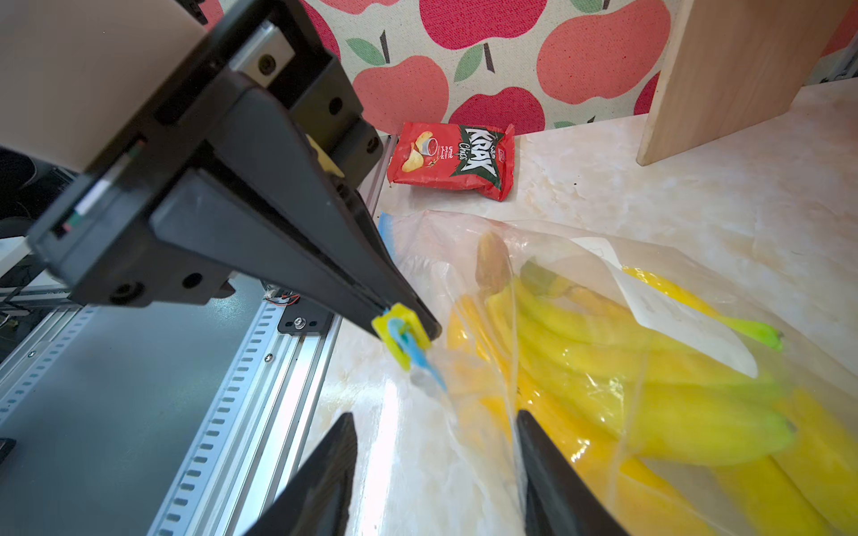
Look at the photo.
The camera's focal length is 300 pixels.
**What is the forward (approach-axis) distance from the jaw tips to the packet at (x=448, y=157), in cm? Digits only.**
42

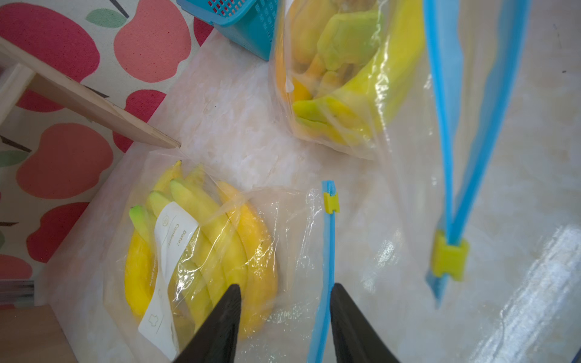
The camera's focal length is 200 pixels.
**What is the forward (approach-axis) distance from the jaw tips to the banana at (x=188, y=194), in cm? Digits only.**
14

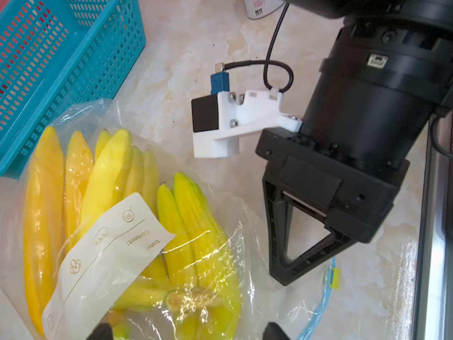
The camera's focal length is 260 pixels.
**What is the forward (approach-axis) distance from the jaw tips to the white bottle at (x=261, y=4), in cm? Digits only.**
37

